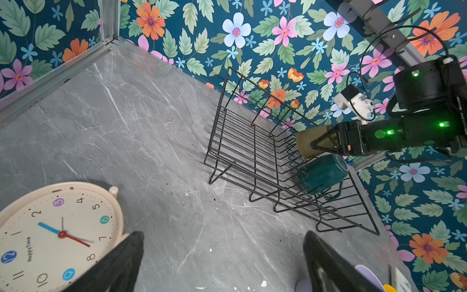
Sideways bump of the cream round clock at pixel (x=62, y=224) with the gripper: leading edge is left or right, camera view? left
Is 'go right' good advice for getting the gripper to the cream round clock at pixel (x=62, y=224), judging by the camera view? no
